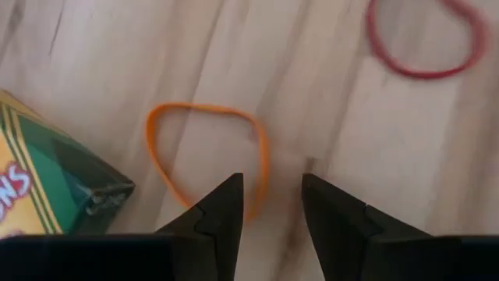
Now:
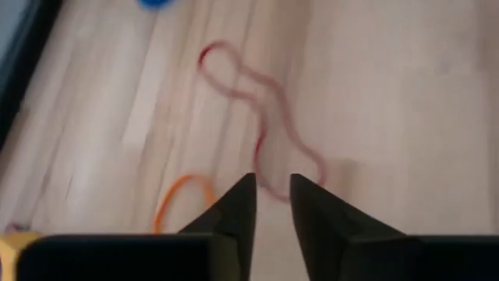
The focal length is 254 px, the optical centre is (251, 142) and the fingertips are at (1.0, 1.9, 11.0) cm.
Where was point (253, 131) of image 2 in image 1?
out of view
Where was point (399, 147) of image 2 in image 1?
out of view
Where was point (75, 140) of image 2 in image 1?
out of view
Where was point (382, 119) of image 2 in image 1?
out of view
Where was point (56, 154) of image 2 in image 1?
out of view
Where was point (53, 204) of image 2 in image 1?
[29, 58]
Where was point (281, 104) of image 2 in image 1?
out of view
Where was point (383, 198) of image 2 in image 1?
out of view
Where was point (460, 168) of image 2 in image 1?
out of view
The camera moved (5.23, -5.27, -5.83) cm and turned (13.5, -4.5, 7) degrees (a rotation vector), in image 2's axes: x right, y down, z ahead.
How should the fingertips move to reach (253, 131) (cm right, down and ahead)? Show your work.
Same point in image 1: out of view, so can't triangulate
Depth by eye: about 18.3 cm
Right of the camera = (x - centre x) * depth / focal length = (253 - 251) * 18.3 / 254 = 0.1 cm
Down from the camera = (y - centre y) * depth / focal length = (131 - 142) * 18.3 / 254 = -0.8 cm
From the fingertips = (right, down, depth) - fingertips = (0.1, -0.8, 18.3) - (1.0, 1.9, 11.0) = (-0.9, -2.7, 7.3) cm
Would the fingertips close on that exact spot? no
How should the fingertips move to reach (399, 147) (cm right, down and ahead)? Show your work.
Same point in image 1: out of view, so can't triangulate
Depth by eye: about 15.6 cm
Right of the camera = (x - centre x) * depth / focal length = (399 - 251) * 15.6 / 254 = 9.1 cm
Down from the camera = (y - centre y) * depth / focal length = (147 - 142) * 15.6 / 254 = 0.3 cm
From the fingertips = (right, down, depth) - fingertips = (9.1, 0.3, 15.6) - (1.0, 1.9, 11.0) = (8.1, -1.6, 4.6) cm
Would the fingertips close on that exact spot? no
